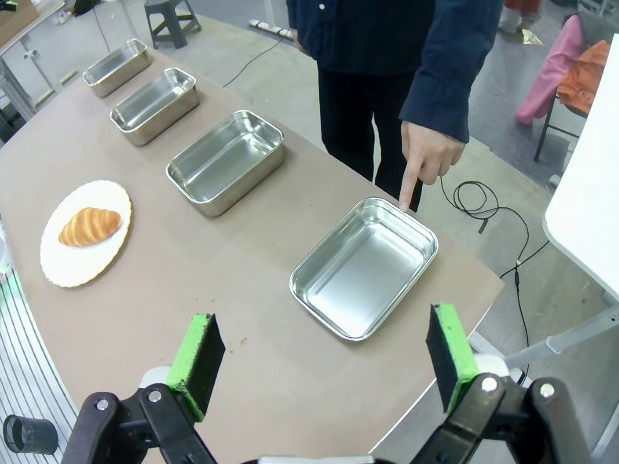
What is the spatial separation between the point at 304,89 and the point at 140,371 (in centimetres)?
191.1

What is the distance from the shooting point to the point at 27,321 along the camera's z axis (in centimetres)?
62.4

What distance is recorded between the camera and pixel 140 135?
650mm

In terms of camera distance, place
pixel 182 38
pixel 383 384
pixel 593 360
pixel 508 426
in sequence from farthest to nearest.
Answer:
pixel 182 38 > pixel 593 360 > pixel 383 384 > pixel 508 426

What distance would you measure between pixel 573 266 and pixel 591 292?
0.154 m

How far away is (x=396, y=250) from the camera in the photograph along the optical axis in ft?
1.727

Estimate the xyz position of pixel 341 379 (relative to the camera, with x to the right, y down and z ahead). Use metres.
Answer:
(0.041, 0.185, 0.433)

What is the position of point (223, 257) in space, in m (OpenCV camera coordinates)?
(-0.130, 0.038, 0.540)

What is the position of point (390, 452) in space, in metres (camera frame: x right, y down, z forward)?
(0.304, 0.818, 1.164)

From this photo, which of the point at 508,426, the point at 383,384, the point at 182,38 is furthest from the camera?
the point at 182,38

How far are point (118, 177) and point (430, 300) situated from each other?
0.599 m

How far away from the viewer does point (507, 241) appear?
1.479 meters

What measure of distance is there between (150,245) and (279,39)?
2303 mm

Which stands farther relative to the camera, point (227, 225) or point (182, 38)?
point (182, 38)

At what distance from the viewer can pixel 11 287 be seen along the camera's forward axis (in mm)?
673

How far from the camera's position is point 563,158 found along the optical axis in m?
1.627

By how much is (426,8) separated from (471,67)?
0.741 ft

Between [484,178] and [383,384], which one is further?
[484,178]

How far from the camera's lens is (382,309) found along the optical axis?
479mm

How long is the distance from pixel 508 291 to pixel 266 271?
49.64 inches

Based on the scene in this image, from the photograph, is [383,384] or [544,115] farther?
[544,115]

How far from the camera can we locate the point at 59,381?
1.862 feet

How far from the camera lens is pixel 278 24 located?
2423mm
